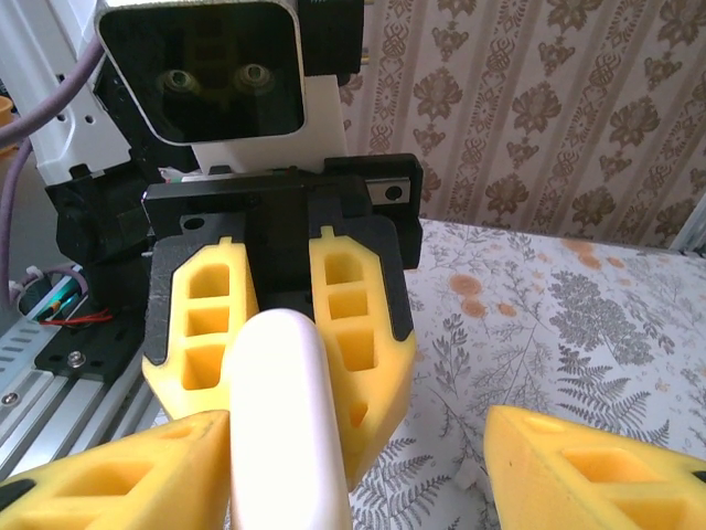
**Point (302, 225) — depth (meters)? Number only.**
0.144

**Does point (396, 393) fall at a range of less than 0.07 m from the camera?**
no

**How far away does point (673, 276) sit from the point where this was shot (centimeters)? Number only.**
57.9

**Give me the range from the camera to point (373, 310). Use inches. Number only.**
4.5

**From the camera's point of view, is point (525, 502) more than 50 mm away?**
yes

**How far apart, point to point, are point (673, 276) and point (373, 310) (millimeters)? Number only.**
632

